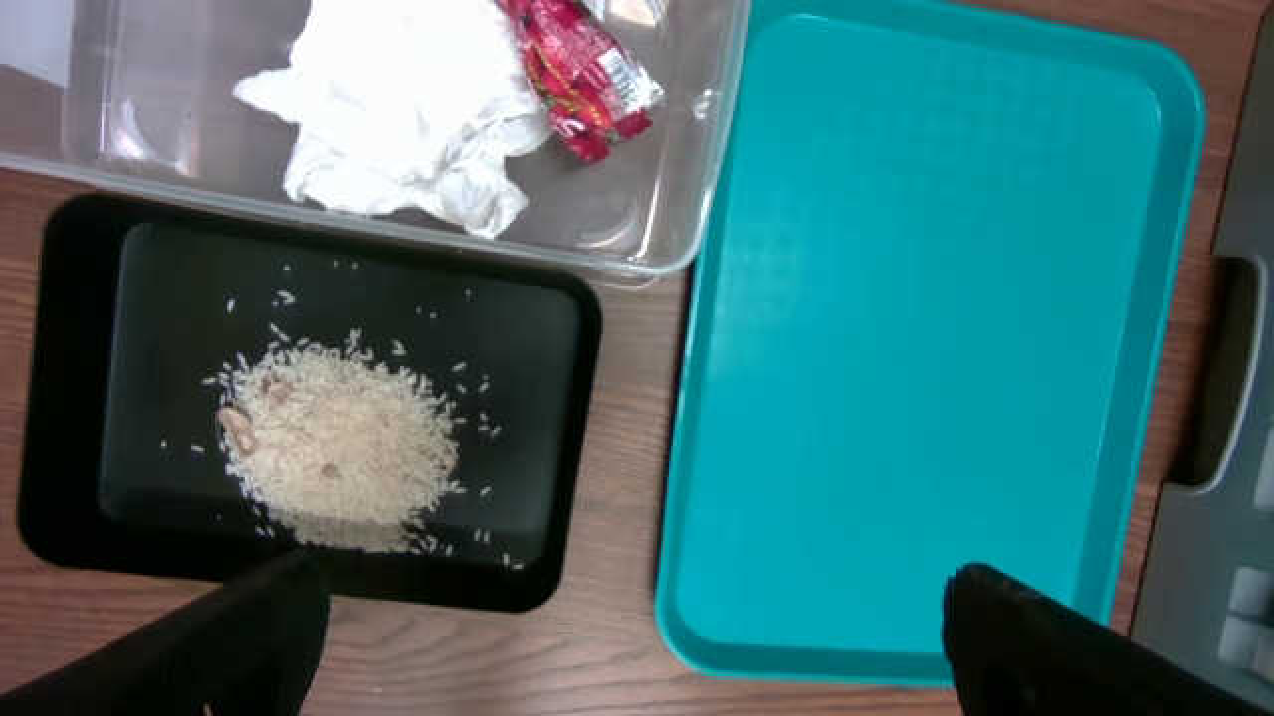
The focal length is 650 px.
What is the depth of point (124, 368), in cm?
35.1
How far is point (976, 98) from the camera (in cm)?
39.2
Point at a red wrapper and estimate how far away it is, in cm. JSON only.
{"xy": [600, 90], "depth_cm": 34.0}
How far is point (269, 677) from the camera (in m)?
0.08
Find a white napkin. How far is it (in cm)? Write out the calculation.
Position in the image: (405, 90)
Opposite edges: (252, 76), (550, 130)
Size in pixels = sqrt((550 - 252)^2 + (130 - 76)^2) = 303 px
True size: about 15.5 cm
Depth = focal length * true size / size in pixels = 650 * 15.5 / 303 = 33.3 cm
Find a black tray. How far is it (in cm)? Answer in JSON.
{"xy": [134, 506], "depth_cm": 36.0}
